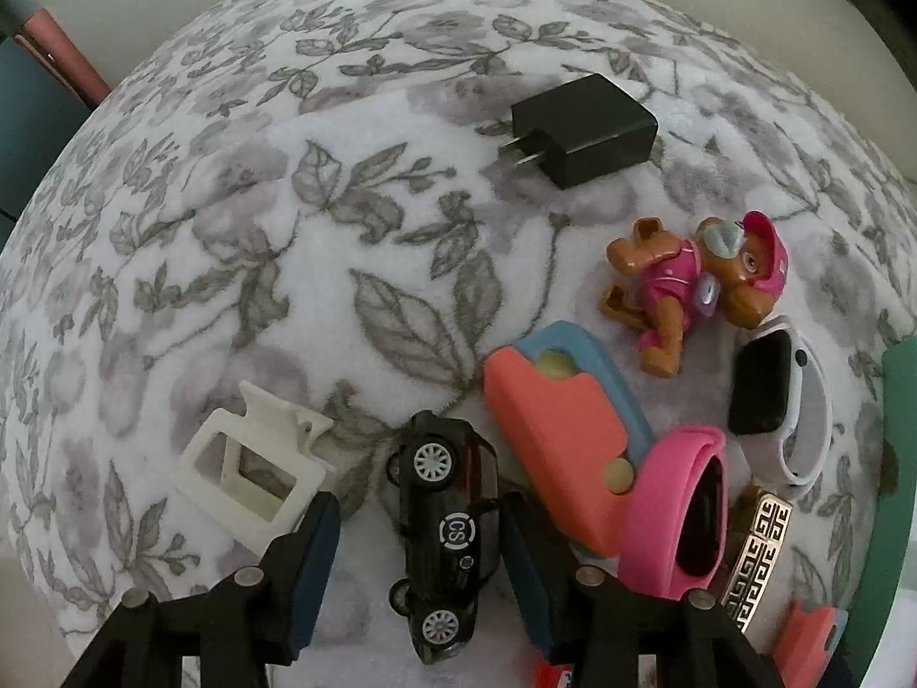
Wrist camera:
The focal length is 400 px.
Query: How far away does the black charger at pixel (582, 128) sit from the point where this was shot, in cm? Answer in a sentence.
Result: Along the camera's viewing axis, the black charger at pixel (582, 128) is 11.7 centimetres out.
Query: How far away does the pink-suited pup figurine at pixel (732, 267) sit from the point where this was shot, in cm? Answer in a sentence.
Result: Along the camera's viewing axis, the pink-suited pup figurine at pixel (732, 267) is 9.5 centimetres out.
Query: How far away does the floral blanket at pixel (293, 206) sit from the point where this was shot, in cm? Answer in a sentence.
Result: Along the camera's viewing axis, the floral blanket at pixel (293, 206) is 16.2 centimetres out.
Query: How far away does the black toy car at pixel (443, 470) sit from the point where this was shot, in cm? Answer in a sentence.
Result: Along the camera's viewing axis, the black toy car at pixel (443, 470) is 10.0 centimetres out.
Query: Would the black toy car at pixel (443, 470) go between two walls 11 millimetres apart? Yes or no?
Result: no
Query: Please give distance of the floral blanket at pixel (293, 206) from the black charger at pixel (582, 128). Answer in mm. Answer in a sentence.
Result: Measured in 3D, the distance from the floral blanket at pixel (293, 206) to the black charger at pixel (582, 128) is 131 millimetres.
